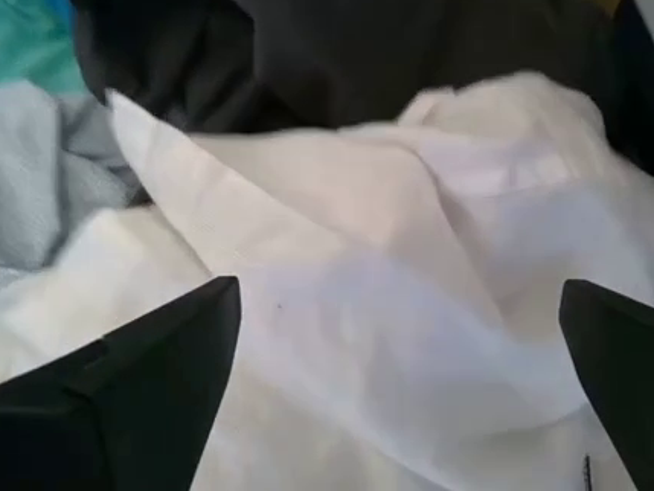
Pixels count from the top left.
Scanning the photo from its right edge to its left, does the centre come after or before the cloth at (31,170)?

before

Would cropping away the left half of this picture keep the part of the cloth at (31,170) in view?

no

